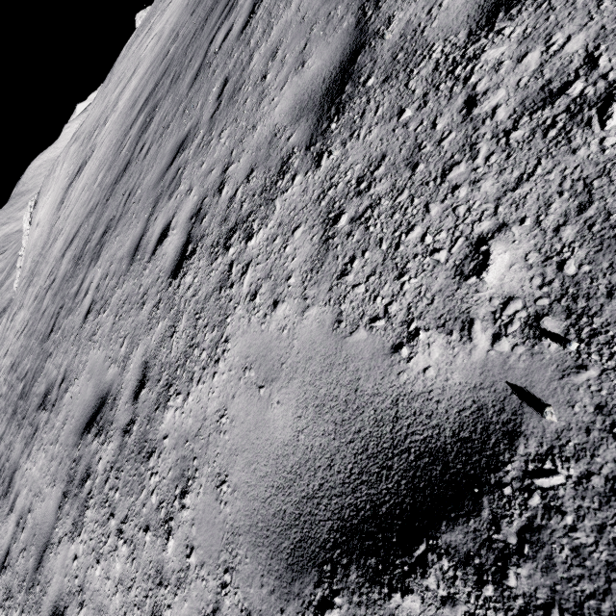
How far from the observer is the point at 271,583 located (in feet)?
4.41

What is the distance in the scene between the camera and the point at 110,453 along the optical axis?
311 centimetres

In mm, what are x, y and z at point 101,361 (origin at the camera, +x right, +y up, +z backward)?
(-2946, -762, -4395)

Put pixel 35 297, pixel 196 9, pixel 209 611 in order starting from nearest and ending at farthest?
pixel 209 611 < pixel 196 9 < pixel 35 297

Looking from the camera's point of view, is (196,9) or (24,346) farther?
(24,346)

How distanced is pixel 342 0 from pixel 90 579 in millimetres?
5286

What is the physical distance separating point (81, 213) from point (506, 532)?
17158 mm

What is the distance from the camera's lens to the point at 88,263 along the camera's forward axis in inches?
318

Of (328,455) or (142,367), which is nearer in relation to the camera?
(328,455)

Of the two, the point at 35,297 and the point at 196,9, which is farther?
the point at 35,297

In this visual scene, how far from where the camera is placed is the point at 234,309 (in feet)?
7.40

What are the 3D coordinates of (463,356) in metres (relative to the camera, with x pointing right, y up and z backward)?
(0.54, -0.17, -1.08)

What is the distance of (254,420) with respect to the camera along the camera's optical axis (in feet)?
5.71

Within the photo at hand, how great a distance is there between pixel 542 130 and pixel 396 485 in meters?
1.39

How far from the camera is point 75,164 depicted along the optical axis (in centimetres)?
2409

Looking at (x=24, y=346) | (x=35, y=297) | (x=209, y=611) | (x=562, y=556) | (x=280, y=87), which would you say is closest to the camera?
(x=562, y=556)

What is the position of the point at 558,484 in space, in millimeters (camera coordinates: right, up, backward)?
(667, -470, -819)

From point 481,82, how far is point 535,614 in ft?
6.14

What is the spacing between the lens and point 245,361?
1965mm

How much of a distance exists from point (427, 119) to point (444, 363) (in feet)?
3.92

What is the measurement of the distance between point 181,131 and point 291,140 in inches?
163

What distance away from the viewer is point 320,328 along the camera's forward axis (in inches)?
62.9

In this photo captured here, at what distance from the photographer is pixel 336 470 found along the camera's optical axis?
4.23ft
